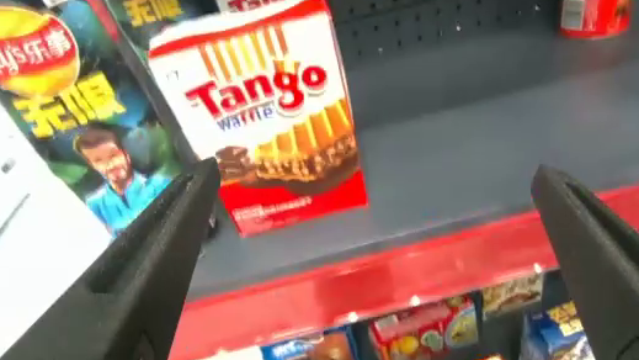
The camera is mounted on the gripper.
Any idea how far pixel (365, 252) is from the green chip can located at (59, 107)? Give it in cm.

19.0

Any idea how far pixel (628, 151) is from pixel (72, 104)? Give it in cm.

34.3

Any idea how far pixel (123, 121) is from pixel (223, 100)? Give it in cm.

5.7

Any idea how far pixel (346, 155) is from pixel (584, 226)? Give it in cm.

17.5

Guess how far pixel (584, 226) is from the lens. Give it in cm.

9.4

From where this photo was taken, how far away is the green chip can located at (59, 107)? Give it in cm.

22.4

the depth at pixel (123, 121)? Give it in cm.

23.3

